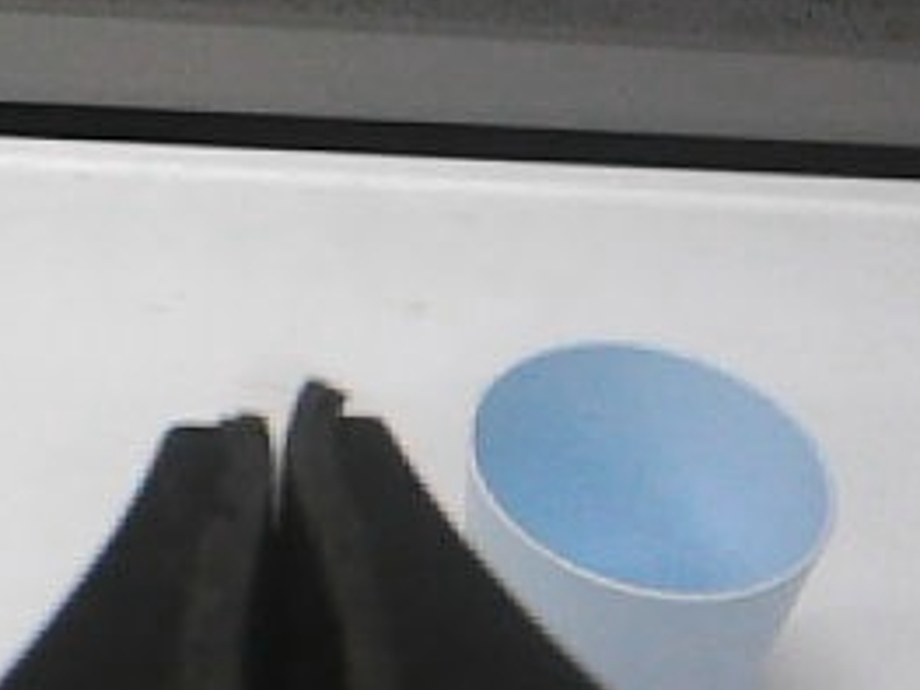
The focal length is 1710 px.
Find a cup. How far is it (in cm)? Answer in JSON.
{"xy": [655, 509], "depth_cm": 40.5}
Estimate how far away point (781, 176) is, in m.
0.598
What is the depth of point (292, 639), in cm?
10.7
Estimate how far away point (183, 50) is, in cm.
57.8
